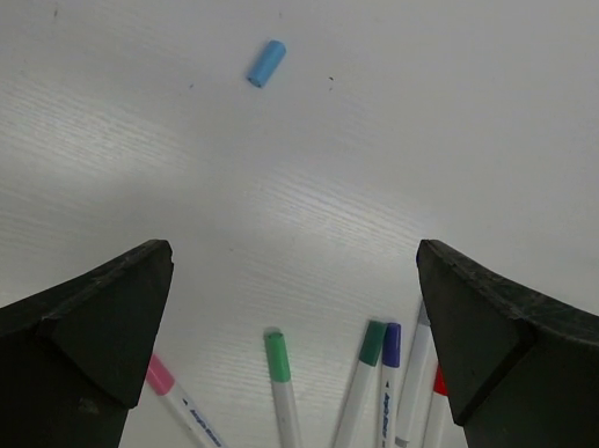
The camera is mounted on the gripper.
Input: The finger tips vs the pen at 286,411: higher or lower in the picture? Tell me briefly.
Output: In the picture, the finger tips appear higher than the pen at 286,411.
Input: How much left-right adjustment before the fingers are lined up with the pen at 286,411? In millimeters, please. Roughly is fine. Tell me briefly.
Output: Maybe 11 millimetres left.
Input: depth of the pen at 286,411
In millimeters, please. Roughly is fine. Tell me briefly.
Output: 303 millimetres.
